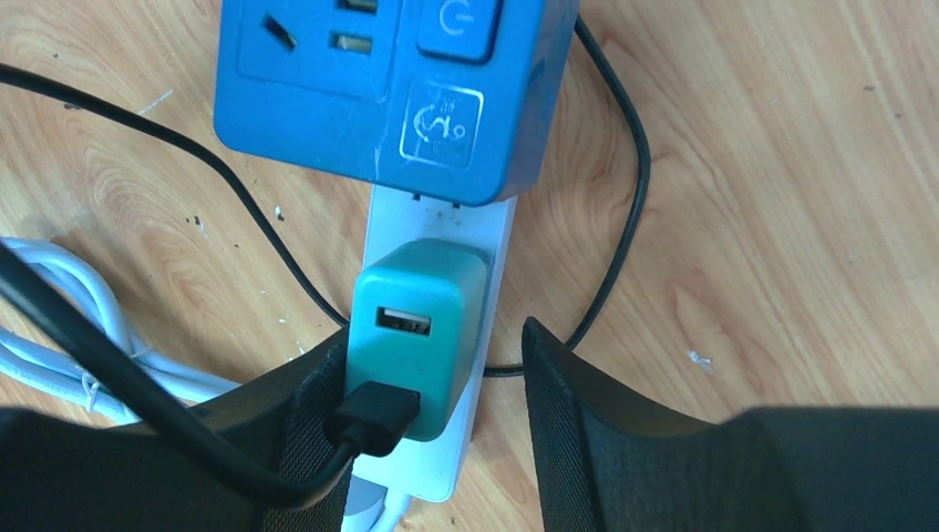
Would a line sliding down from the top of the photo reach the blue cube socket located at 389,93 before the teal plug located at 422,287?
Options: yes | no
yes
If the photo is rotated 90 degrees clockwise, which ends up farther left: the teal plug located at 422,287 or the blue cube socket located at 389,93?
Options: the blue cube socket | the teal plug
the teal plug
